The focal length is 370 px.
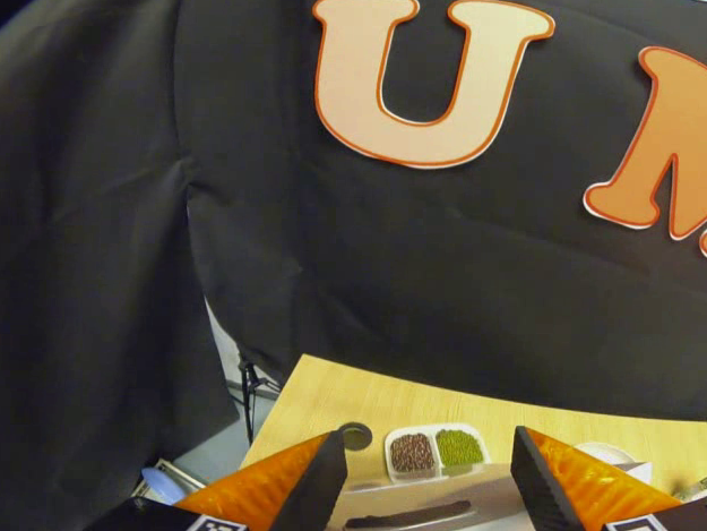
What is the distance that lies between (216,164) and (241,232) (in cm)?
15.4

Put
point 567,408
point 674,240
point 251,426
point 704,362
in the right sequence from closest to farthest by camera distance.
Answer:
1. point 674,240
2. point 704,362
3. point 567,408
4. point 251,426

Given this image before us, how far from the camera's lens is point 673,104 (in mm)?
265

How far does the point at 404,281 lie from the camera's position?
0.558 metres

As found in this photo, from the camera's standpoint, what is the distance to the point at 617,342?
0.470m

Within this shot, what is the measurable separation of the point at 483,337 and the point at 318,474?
510mm

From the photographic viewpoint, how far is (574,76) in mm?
311

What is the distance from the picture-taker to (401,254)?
53.4 cm

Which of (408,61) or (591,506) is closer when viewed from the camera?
(591,506)

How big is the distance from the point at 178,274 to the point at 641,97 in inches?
33.52

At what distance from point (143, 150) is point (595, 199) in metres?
0.694

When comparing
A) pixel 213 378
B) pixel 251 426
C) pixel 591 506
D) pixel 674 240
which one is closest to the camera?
pixel 591 506

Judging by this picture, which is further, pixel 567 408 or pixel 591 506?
pixel 567 408

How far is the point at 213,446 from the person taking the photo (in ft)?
3.520

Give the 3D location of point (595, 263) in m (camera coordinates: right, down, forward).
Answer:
(0.333, -0.009, 0.421)

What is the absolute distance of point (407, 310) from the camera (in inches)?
23.14

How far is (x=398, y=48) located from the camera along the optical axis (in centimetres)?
37.2

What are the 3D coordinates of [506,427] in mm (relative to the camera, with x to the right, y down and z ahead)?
(238, 299, 493)

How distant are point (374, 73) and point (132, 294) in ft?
1.860

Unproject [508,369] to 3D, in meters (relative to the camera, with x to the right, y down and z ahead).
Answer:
(0.274, 0.213, 0.581)

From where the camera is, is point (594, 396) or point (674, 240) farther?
point (594, 396)

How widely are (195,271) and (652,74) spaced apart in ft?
2.899

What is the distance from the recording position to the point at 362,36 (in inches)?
14.79
